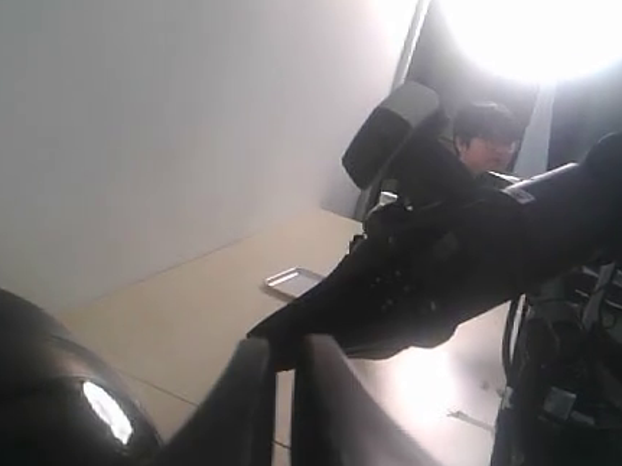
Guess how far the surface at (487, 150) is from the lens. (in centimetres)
The camera is separated from the surface at (487, 150) by 233.2 cm.
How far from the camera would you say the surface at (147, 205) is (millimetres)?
In camera coordinates, the surface at (147, 205) has a depth of 1207 mm.
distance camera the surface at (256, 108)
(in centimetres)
From the viewpoint of this photo, the surface at (256, 108) is 145.7 cm away.
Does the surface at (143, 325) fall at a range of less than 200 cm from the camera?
yes
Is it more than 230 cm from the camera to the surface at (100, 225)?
no
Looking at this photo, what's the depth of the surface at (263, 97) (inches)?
The camera is separated from the surface at (263, 97) by 57.7 in.
